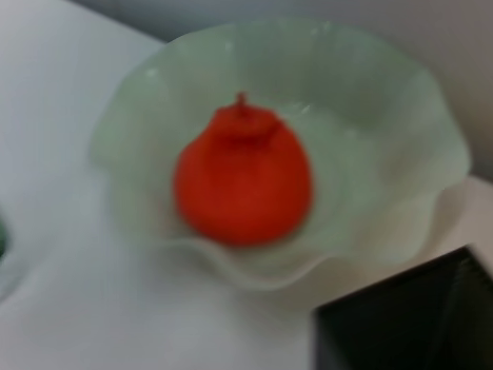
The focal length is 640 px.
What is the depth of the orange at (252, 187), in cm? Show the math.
Physical size ≈ 7.9 cm
Opposite edges: (196, 138), (297, 226)
Size in pixels = sqrt((297 - 196)^2 + (226 - 138)^2) = 134 px
Distance = focal length * physical size / size in pixels = 640 * 7.9 / 134 = 37.7 cm
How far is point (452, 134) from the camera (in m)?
0.374
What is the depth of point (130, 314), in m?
0.370
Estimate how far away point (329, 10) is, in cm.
44.5
